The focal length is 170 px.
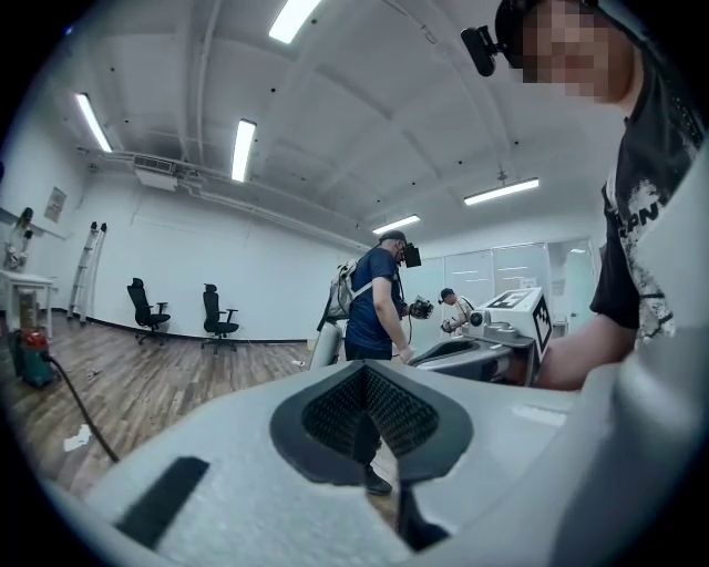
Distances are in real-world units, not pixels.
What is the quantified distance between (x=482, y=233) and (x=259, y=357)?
522.4 cm

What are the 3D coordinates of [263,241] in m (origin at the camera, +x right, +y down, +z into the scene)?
(-2.176, -0.951, 3.391)

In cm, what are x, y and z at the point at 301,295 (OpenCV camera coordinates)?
(-141.6, 26.0, 392.5)

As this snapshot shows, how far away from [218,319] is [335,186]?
12.142 feet

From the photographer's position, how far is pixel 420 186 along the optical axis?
11.059ft

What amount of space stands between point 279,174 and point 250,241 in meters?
1.607

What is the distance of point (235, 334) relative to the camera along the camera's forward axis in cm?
289.3

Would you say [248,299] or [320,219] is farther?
[320,219]

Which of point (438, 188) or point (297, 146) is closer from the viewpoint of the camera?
point (297, 146)

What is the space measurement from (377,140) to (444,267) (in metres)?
3.143

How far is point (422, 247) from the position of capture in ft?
14.763

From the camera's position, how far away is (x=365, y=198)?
3.985m

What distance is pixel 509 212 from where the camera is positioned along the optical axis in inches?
113.79

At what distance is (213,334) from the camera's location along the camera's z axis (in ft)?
8.530

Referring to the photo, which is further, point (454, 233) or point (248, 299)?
point (454, 233)

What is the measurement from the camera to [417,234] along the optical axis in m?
4.672

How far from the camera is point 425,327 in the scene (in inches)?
151.81

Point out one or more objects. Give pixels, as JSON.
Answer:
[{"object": "vacuum cleaner", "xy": [31, 356]}]
